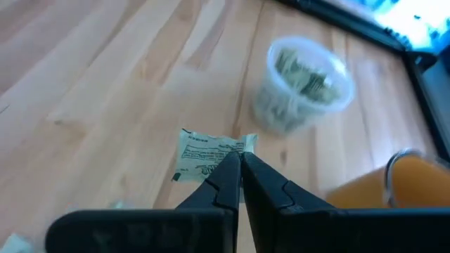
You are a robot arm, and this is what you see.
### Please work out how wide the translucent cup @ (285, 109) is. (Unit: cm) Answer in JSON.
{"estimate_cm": 9.1}

